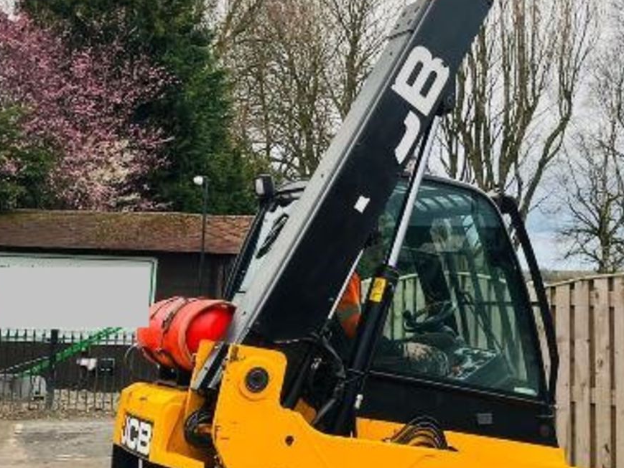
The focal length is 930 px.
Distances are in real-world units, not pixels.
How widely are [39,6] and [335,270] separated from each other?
1822 centimetres

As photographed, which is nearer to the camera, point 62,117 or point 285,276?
point 285,276

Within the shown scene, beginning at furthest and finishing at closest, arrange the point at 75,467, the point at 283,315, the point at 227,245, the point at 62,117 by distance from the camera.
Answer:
1. the point at 62,117
2. the point at 227,245
3. the point at 75,467
4. the point at 283,315

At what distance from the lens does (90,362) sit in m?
15.4

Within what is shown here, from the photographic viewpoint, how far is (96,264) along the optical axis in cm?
1674

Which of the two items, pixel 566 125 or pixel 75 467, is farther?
pixel 566 125

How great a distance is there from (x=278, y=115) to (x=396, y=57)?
68.0 ft

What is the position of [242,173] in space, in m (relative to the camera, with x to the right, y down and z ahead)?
(-1.60, -1.44, 22.44)

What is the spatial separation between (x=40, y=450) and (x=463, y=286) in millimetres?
7243

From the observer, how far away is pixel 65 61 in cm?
2053

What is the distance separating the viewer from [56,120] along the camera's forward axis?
20.1m

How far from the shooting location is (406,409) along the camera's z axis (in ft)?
14.5

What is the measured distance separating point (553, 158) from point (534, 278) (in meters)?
20.2

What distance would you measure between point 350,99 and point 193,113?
4139 millimetres

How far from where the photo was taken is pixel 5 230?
16997 mm

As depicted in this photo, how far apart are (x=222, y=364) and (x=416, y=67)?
5.25ft

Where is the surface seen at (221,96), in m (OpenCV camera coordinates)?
(-1.98, -3.08, 21.27)

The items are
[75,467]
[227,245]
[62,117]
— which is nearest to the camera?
[75,467]

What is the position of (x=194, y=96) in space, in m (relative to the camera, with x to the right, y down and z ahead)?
(-2.50, -2.98, 20.67)

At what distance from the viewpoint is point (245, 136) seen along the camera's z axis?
25920mm

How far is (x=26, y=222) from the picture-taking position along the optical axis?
1705 centimetres

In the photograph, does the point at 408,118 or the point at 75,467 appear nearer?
the point at 408,118

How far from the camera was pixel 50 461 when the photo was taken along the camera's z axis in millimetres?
9924
